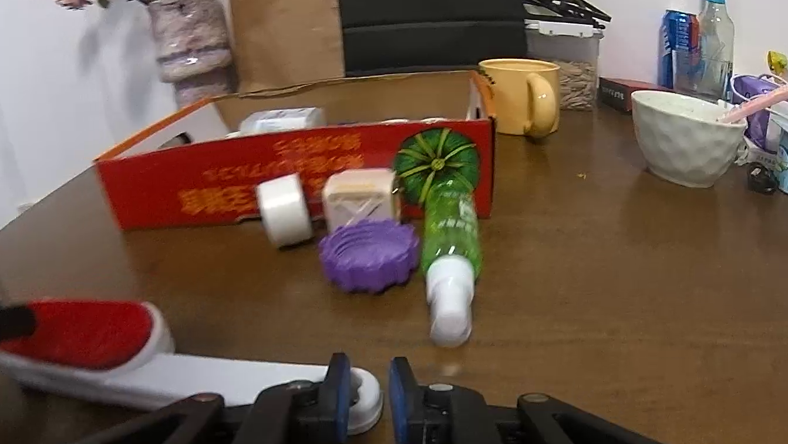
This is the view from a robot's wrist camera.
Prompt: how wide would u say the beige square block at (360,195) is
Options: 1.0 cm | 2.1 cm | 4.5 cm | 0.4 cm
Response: 4.5 cm

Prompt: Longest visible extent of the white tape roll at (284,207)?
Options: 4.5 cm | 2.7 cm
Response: 4.5 cm

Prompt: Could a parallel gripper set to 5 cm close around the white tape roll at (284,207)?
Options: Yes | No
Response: Yes

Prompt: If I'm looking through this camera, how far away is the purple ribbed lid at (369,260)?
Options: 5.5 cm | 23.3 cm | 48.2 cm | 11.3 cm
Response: 23.3 cm

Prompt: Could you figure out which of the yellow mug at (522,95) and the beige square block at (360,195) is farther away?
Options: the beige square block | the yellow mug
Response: the yellow mug

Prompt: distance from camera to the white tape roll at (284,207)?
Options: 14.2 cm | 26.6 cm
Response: 26.6 cm

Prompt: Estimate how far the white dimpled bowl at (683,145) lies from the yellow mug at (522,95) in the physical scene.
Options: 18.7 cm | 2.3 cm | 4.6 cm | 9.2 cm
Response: 18.7 cm

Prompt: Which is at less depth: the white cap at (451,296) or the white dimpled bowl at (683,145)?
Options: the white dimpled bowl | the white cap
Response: the white cap

